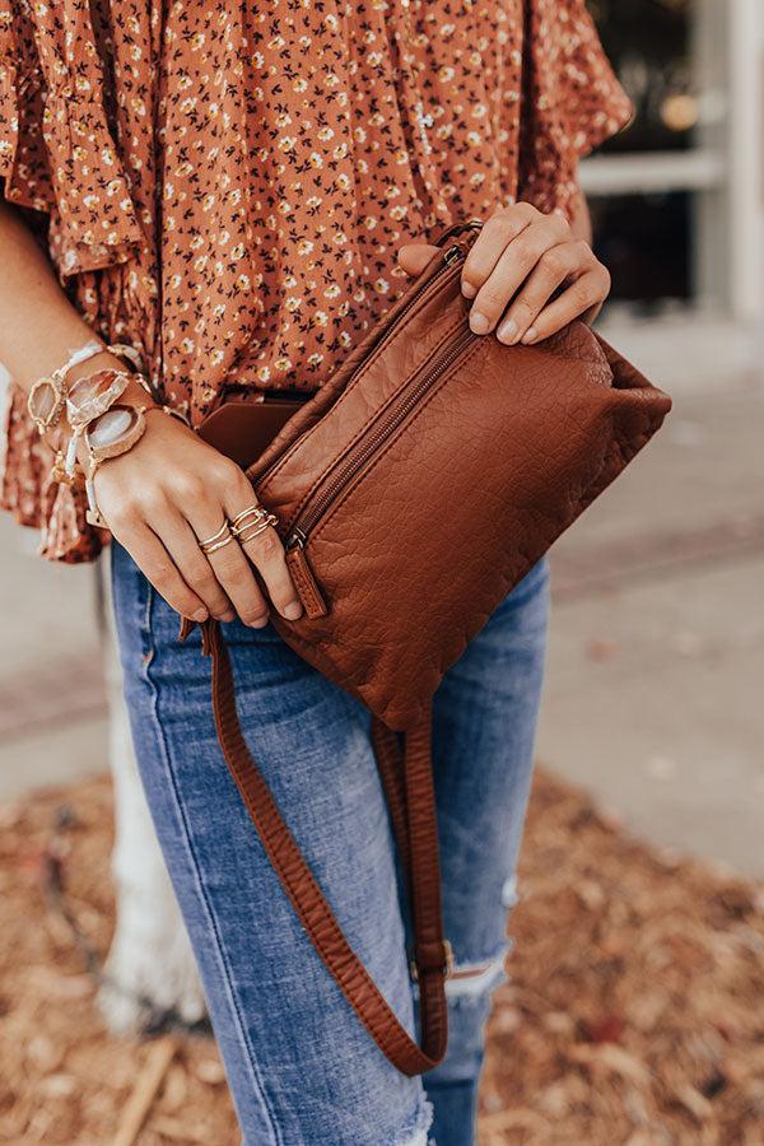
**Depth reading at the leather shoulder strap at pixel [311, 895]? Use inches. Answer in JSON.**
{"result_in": 40.4}

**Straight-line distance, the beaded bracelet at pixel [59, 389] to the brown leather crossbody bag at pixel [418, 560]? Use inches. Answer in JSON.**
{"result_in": 8.5}

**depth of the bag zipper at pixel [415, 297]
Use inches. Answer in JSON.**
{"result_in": 39.3}

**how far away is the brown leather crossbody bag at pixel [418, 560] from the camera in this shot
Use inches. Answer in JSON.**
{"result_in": 39.3}

